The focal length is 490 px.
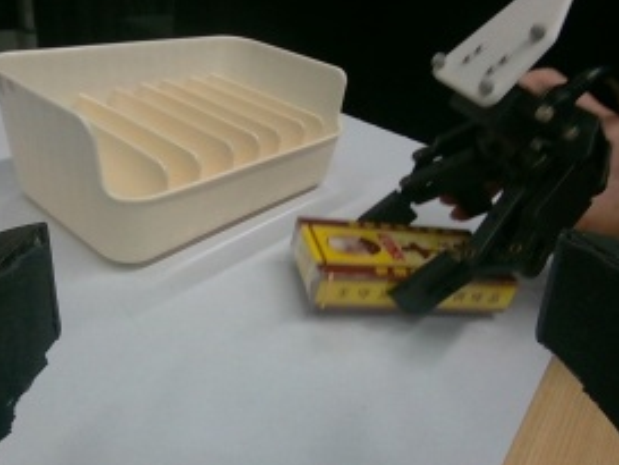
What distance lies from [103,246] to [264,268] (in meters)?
0.098

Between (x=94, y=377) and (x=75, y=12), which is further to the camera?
(x=75, y=12)

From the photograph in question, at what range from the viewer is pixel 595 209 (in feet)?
0.971

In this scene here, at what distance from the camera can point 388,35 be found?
1.183 m

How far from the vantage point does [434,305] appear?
0.897ft

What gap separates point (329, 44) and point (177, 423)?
1.227 metres

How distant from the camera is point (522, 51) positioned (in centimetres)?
24.9

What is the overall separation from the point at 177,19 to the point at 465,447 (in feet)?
5.103

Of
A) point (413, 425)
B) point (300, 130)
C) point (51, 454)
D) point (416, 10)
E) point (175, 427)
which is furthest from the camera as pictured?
point (416, 10)

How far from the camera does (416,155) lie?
0.333m

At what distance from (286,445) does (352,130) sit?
41.9 centimetres

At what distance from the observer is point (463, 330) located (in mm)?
297

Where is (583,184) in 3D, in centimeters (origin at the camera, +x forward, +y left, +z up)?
(26.0, -13.5, 2.4)

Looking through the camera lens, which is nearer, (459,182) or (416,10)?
(459,182)

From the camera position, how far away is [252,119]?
34.6 centimetres

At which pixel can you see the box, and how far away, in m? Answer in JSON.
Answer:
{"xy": [350, 252], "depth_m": 0.281}

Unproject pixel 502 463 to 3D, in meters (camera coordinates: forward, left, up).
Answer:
(0.223, -0.082, -0.100)

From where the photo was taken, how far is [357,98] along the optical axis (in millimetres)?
1276
